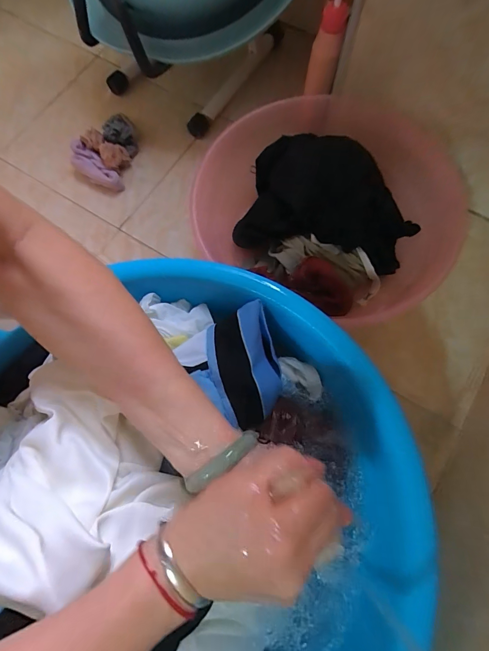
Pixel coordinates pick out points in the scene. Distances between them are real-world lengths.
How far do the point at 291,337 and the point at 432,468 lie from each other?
0.937ft

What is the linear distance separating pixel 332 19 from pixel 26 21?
691 mm

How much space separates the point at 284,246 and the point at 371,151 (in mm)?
208

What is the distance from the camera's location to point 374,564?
0.325m

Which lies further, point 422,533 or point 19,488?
point 422,533

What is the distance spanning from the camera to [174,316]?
0.389 metres

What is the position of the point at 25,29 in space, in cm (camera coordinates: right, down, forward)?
(-48.7, -65.8, 76.0)

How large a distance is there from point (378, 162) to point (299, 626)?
60.6cm

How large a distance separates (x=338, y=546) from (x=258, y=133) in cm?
53.4

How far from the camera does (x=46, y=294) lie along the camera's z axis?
23.7 centimetres

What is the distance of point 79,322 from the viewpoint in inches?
9.54

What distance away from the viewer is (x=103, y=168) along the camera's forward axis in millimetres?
594

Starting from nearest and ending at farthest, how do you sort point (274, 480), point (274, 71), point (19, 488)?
point (274, 480) → point (19, 488) → point (274, 71)

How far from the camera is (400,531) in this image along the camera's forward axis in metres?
0.313

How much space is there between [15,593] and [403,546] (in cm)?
30.6

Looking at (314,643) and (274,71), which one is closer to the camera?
(314,643)

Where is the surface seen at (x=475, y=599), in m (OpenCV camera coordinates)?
(0.206, 0.244, 0.305)

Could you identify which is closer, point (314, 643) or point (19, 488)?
point (19, 488)

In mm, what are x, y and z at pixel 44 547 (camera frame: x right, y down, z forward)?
(-141, 156, 241)

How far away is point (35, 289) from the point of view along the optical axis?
237 millimetres

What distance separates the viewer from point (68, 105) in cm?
70.9

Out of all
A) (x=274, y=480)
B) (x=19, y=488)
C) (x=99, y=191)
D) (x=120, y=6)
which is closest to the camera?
(x=274, y=480)

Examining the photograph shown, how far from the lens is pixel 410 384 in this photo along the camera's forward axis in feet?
1.667
